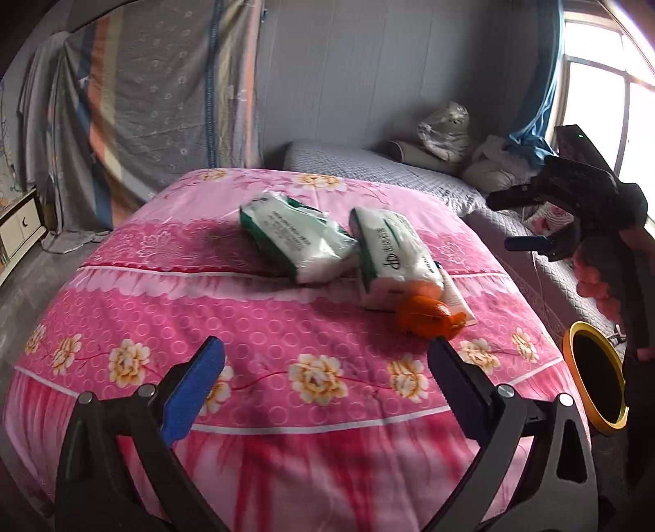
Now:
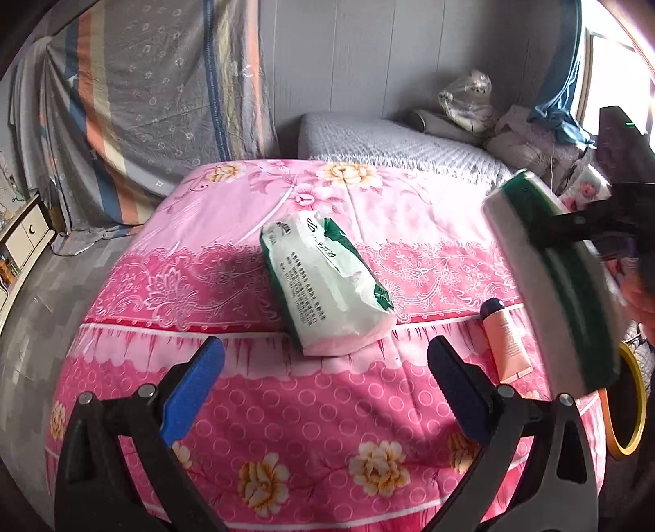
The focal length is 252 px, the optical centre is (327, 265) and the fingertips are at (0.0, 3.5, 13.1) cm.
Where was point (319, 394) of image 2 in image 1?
[269, 313]
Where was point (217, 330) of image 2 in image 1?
[194, 270]
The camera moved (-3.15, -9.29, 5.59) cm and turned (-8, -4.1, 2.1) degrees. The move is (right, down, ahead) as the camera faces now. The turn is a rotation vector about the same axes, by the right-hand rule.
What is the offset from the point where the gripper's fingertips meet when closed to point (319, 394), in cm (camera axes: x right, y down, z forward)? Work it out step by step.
In image 1: (269, 313)
Lens distortion: too large to triangulate
Estimated depth ≈ 19.0 cm
Right of the camera ≈ -0.7 cm
Down from the camera ≈ 10.7 cm
From the fingertips = (right, down, depth) - fingertips = (-0.7, 10.7, 19.0) - (0.0, 3.5, 13.1) = (-0.7, 7.2, 5.9) cm
Is that point where the fingertips would close? no
